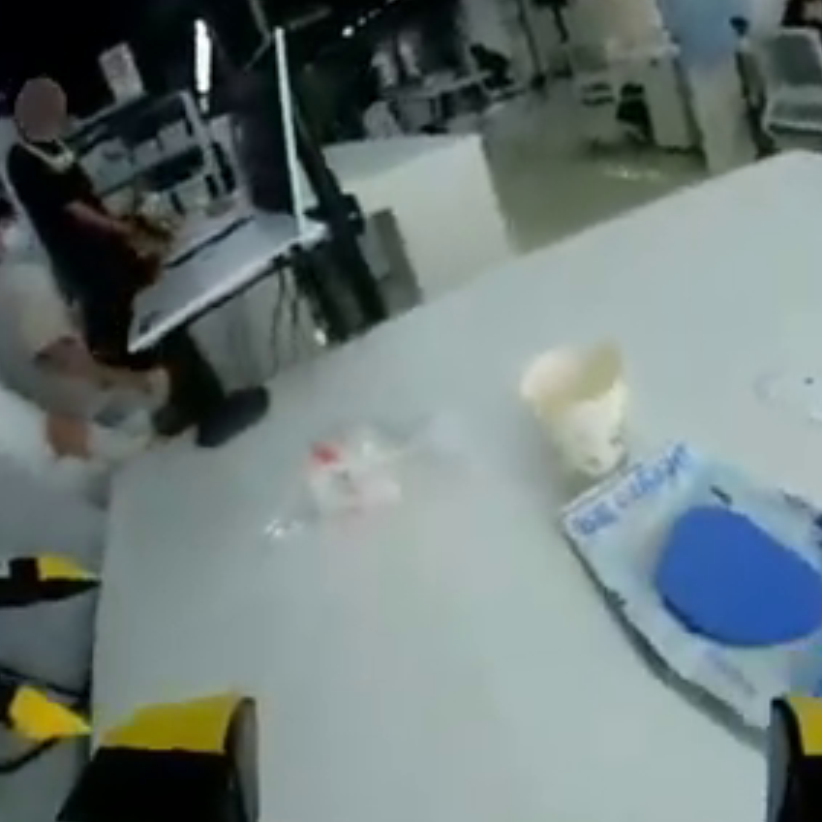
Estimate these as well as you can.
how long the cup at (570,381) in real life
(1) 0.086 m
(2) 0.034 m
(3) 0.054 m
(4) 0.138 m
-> 1
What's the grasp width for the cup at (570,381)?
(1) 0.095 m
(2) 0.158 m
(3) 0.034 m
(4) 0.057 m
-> 4
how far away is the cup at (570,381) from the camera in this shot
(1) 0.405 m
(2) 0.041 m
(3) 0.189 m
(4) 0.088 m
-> 1
